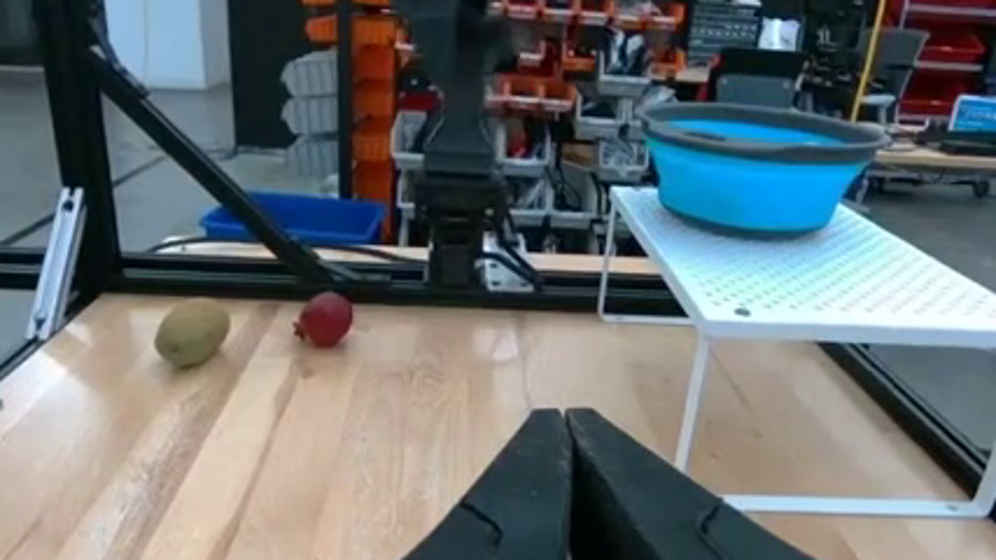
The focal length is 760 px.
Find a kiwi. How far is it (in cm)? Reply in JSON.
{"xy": [194, 325], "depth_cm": 62.5}
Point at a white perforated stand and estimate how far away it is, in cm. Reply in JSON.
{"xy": [833, 285], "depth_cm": 50.2}
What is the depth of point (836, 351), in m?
0.719
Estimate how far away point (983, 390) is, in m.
2.568
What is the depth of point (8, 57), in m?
5.163
